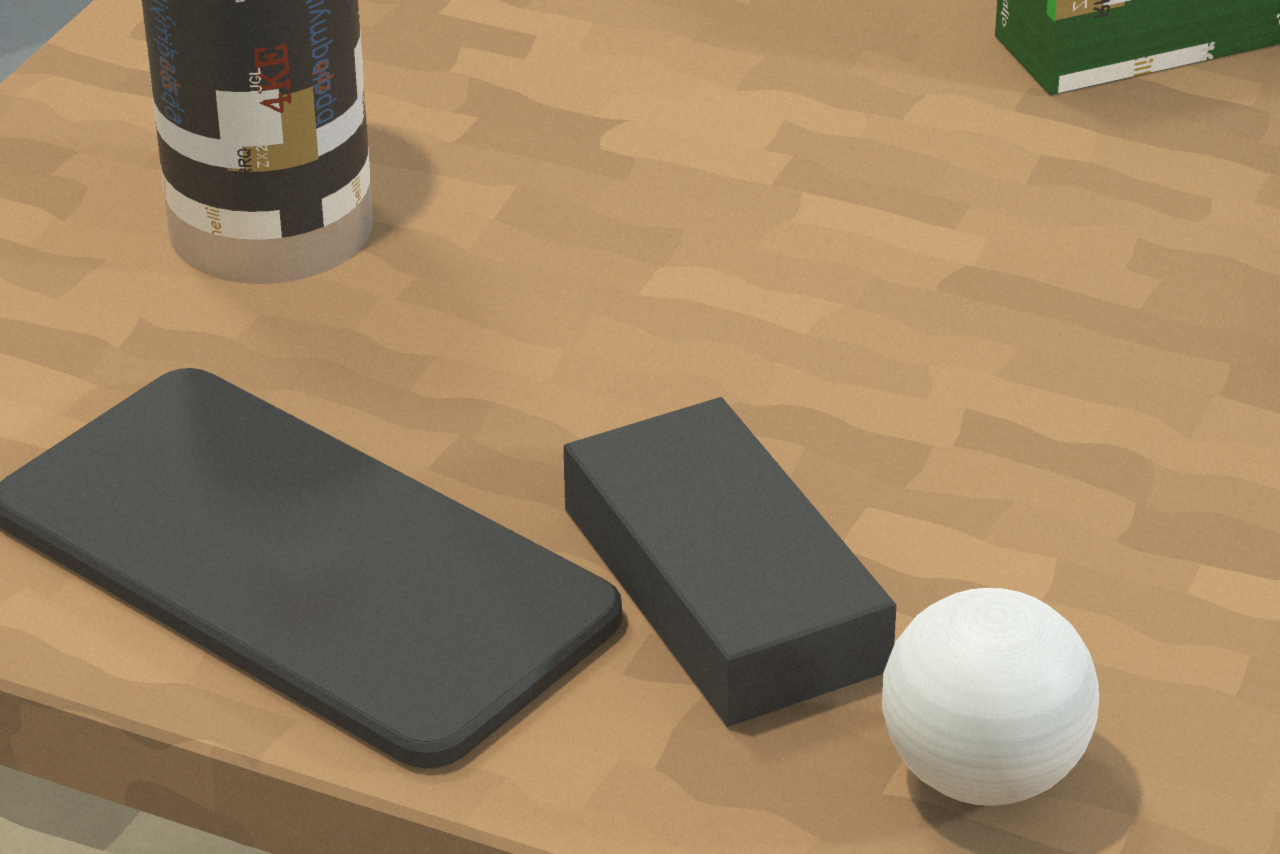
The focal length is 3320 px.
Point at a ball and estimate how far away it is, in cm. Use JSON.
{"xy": [990, 696], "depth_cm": 72.8}
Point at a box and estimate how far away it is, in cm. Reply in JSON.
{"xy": [728, 560], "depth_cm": 79.5}
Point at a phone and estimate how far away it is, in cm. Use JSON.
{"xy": [311, 565], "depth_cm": 81.6}
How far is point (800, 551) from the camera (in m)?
0.797
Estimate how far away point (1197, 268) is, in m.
0.928
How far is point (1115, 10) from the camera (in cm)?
98.9
